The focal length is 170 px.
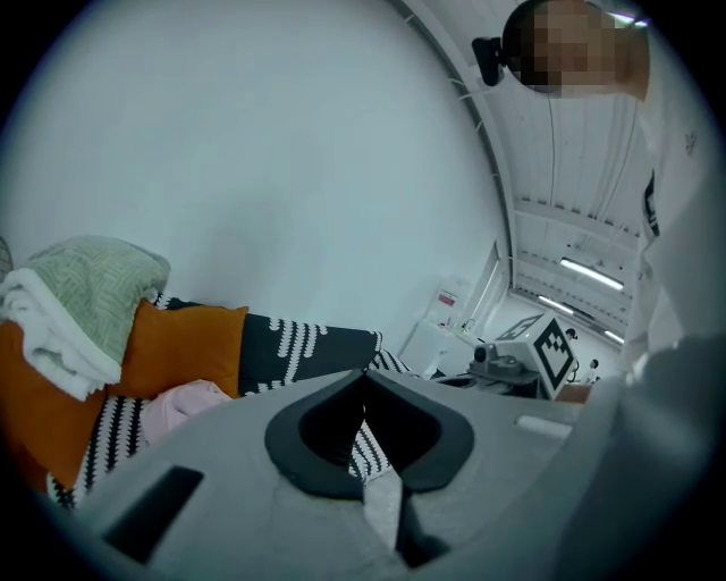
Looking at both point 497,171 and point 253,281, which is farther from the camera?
point 497,171

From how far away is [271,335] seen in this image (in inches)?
27.50

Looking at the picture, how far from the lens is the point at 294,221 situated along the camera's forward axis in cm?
66.1

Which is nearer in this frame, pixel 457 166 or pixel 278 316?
pixel 278 316

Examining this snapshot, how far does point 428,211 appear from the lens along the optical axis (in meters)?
1.106

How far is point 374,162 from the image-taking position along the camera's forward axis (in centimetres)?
75.6

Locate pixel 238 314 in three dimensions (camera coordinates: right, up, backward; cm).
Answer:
(-46.0, -9.7, -54.7)

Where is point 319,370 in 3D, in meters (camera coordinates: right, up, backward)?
(-0.248, -0.459, -0.889)

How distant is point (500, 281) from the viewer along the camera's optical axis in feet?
11.573

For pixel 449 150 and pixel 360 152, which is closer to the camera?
pixel 360 152

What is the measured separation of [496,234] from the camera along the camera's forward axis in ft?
7.026

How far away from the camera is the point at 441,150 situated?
97.6cm

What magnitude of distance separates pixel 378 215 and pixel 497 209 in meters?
2.156

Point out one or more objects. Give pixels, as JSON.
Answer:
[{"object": "cloth", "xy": [183, 403]}]

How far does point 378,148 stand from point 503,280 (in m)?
4.535

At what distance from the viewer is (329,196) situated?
70.5cm

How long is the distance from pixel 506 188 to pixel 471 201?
2.802 ft

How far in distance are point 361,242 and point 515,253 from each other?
3.751 meters
